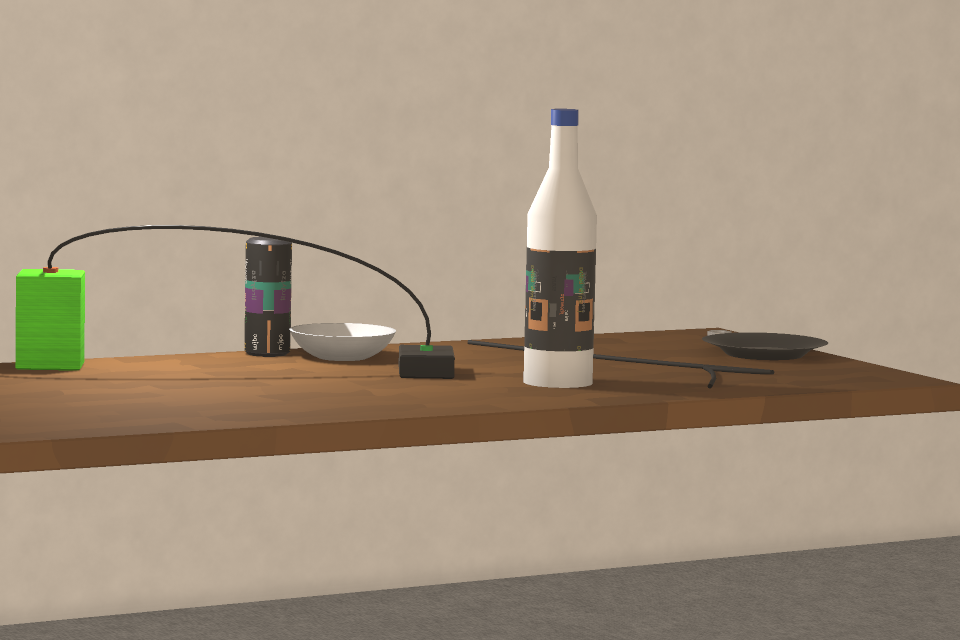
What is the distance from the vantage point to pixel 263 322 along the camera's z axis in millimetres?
3830

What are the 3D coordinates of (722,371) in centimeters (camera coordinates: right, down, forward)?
(27.5, 5.8, 380.0)

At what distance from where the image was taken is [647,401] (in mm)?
3566

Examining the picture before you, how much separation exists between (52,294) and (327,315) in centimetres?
265.8

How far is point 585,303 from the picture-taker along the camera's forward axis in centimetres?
365.0

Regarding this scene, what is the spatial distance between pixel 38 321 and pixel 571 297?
1.930 ft

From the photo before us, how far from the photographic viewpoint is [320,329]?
153.17 inches

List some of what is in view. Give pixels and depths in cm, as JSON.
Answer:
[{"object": "plate", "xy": [764, 345], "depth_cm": 399.3}, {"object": "bottle", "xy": [560, 268], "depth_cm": 363.4}]

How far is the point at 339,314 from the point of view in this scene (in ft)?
20.83

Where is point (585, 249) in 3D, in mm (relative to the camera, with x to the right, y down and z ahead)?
(115, -77, 3642)

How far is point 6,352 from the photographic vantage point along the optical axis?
237.14 inches

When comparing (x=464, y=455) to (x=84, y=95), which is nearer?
(x=84, y=95)

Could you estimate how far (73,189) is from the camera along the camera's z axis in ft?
19.85

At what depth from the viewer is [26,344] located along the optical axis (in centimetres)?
369.1

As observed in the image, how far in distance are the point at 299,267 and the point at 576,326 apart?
105.78 inches

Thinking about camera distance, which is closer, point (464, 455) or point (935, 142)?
point (464, 455)

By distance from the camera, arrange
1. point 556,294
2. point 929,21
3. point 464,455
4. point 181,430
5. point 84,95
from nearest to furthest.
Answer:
point 181,430, point 556,294, point 84,95, point 464,455, point 929,21

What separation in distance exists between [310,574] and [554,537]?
54.2 cm
